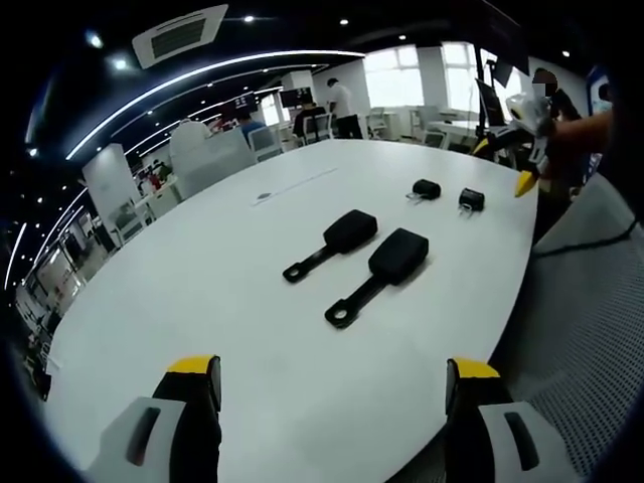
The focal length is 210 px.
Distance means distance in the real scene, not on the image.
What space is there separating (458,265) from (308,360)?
0.712ft

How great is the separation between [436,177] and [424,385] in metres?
0.486

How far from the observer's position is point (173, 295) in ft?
1.001

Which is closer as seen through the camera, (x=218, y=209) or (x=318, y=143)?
(x=218, y=209)

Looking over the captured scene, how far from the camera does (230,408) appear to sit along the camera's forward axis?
0.157 metres

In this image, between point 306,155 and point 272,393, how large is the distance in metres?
0.926

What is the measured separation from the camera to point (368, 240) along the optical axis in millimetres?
317

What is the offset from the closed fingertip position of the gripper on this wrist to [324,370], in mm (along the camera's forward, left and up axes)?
(66, 12, -48)

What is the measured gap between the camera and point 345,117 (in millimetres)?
2761

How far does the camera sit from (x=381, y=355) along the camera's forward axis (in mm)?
183

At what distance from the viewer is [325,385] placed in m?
0.170

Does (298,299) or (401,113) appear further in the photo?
(401,113)

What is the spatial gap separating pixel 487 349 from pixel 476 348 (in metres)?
0.013

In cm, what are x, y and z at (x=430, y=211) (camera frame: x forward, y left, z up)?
(35.2, -17.6, 8.3)

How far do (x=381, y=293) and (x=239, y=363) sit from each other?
180 mm

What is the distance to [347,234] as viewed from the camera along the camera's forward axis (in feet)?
0.971

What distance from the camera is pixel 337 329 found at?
215 mm

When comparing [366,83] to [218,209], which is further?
[366,83]

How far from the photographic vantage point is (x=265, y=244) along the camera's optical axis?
36.5 cm

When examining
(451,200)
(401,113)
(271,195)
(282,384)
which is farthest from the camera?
(401,113)

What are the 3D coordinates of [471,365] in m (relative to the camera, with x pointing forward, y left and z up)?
(0.078, -0.068, -0.053)

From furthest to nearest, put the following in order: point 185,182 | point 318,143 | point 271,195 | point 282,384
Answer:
point 318,143, point 185,182, point 271,195, point 282,384

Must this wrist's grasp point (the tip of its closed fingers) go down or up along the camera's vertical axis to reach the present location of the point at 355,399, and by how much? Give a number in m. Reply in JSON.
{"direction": "down", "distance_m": 0.065}

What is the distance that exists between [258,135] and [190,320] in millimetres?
2805

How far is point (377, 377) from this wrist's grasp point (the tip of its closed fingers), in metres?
0.080

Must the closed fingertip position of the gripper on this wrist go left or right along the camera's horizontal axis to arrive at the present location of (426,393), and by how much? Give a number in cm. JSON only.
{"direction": "right", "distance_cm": 7.7}

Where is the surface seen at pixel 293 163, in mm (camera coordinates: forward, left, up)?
(803, 162, 387)
